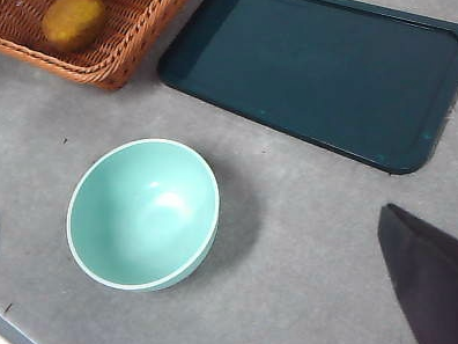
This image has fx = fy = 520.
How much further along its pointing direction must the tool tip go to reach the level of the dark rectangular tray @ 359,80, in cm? 34.2 cm
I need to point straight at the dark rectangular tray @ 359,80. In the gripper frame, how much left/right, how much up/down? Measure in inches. right 6.1 in, down 3.4 in
